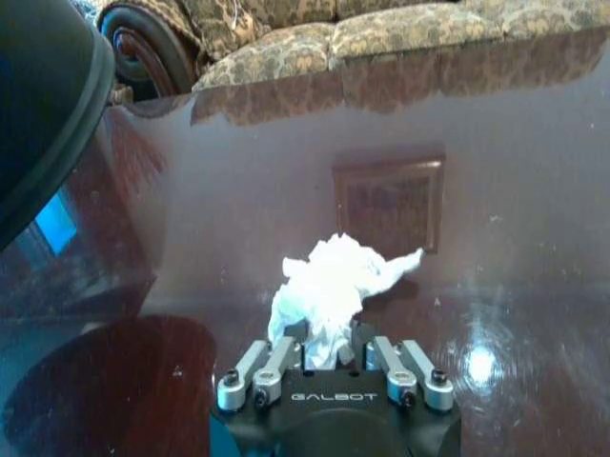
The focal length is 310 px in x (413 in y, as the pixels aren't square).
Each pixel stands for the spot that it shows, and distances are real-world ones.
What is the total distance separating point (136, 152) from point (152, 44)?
28.30 inches

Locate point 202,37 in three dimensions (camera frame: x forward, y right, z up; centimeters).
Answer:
(120.7, -41.3, 58.0)

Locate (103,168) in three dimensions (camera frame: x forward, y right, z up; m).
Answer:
(0.547, -0.364, 0.088)

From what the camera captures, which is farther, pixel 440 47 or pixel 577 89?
pixel 440 47

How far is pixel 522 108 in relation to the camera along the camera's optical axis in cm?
44.2

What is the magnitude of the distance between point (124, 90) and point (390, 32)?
3.394 feet

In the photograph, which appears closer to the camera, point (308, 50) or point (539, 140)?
point (539, 140)

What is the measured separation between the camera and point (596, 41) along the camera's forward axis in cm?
58.3

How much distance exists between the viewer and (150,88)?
1222 mm

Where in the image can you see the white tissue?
(334, 287)

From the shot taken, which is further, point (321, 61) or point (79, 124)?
point (321, 61)

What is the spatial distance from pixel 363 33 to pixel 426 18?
0.228 metres

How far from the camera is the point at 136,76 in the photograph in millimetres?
1191

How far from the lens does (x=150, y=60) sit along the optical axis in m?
1.141

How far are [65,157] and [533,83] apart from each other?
2.034 ft

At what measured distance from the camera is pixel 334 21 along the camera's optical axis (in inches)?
57.98

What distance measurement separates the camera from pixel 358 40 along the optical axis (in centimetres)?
104.3

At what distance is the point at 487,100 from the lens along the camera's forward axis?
481 mm
